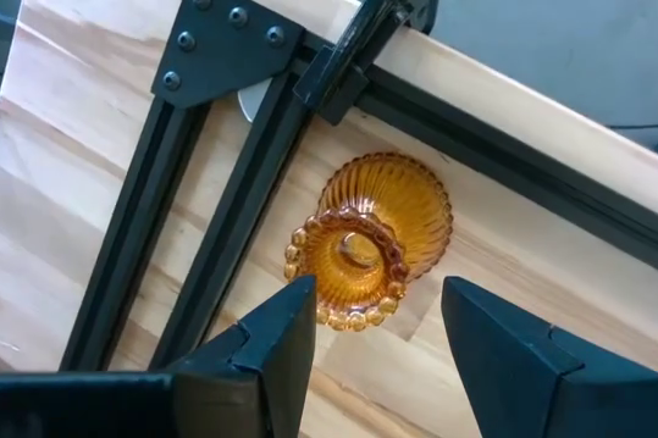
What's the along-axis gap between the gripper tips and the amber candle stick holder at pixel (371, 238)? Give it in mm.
16
